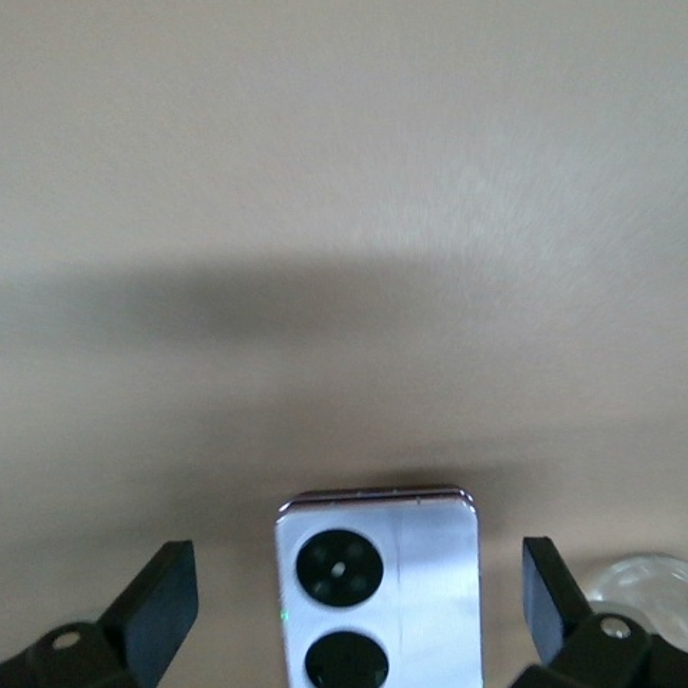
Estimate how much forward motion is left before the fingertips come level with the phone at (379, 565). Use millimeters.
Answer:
37 millimeters.
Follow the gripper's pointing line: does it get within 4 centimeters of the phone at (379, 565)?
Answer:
Yep.
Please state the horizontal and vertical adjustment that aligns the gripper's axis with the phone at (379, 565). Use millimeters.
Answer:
Right 5 millimeters and down 26 millimeters.
